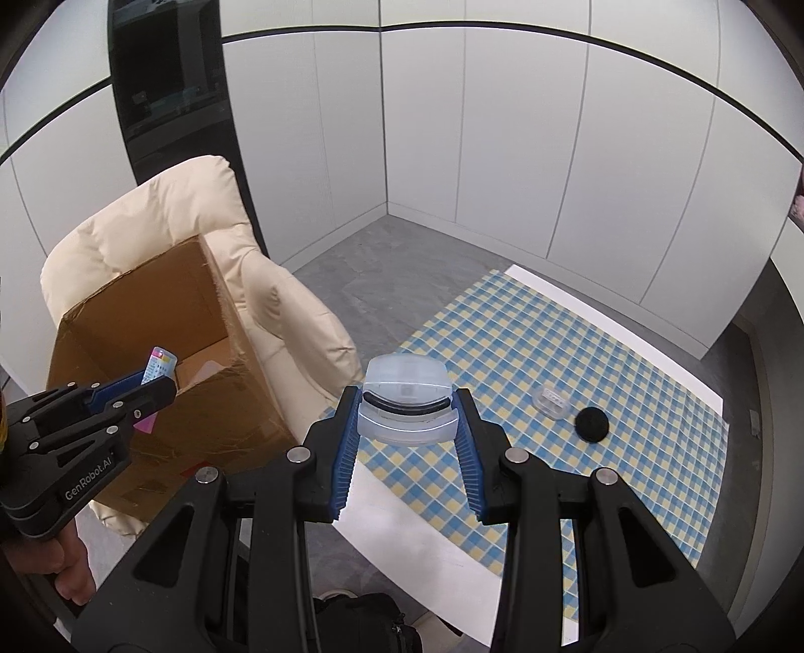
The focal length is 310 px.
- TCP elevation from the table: 0.245 metres
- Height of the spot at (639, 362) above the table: 0.000 metres
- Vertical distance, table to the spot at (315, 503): 0.290 metres
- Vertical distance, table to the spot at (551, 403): 0.015 metres
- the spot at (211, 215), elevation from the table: 0.146 metres
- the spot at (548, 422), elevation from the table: 0.000 metres
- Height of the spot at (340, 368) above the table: 0.024 metres
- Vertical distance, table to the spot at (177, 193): 0.209 metres
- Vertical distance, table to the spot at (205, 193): 0.189 metres
